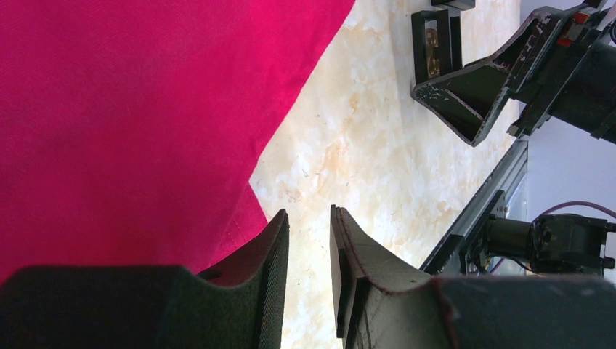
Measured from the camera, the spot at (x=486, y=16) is 0.43 metres away.
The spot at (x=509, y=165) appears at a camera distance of 0.60 metres.
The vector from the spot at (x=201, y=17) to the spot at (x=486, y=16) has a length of 0.44 metres.
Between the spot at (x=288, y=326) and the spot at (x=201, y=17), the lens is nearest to the spot at (x=201, y=17).
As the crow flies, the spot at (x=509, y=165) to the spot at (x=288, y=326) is 0.57 metres.
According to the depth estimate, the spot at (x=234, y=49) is 0.16 metres from the camera.
